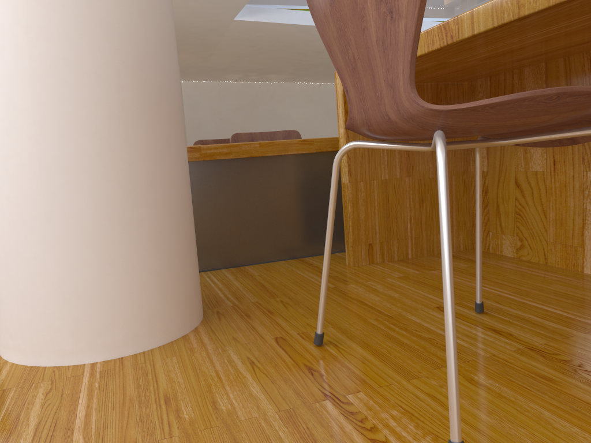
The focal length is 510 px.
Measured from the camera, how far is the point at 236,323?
3.66 ft

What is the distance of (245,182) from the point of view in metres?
1.70

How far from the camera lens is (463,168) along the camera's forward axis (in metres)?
1.69

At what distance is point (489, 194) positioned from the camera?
1.63 metres

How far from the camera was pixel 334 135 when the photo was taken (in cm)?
1351

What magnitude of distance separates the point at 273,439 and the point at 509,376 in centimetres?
37

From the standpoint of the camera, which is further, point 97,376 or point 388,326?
point 388,326

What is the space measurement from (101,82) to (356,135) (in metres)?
0.83

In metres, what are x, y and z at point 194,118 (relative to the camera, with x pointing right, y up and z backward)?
(-2.43, 2.47, -12.28)

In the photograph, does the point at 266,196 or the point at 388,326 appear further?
the point at 266,196

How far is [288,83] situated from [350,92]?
41.4 ft

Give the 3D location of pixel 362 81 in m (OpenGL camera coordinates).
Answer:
(0.10, 0.20, -0.74)

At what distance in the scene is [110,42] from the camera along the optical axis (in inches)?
36.2

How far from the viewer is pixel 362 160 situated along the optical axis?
1.56 m

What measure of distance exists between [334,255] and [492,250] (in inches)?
20.3

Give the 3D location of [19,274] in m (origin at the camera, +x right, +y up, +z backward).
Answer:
(-0.50, -0.10, -0.93)

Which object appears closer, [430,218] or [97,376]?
[97,376]

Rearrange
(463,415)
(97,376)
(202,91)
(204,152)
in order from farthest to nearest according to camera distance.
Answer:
(202,91)
(204,152)
(97,376)
(463,415)

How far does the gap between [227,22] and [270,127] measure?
195 inches

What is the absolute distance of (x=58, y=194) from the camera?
0.91 m

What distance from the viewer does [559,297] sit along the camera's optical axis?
3.72 feet

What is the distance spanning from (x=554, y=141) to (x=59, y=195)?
33.1 inches

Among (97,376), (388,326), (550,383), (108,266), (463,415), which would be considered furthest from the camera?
(388,326)
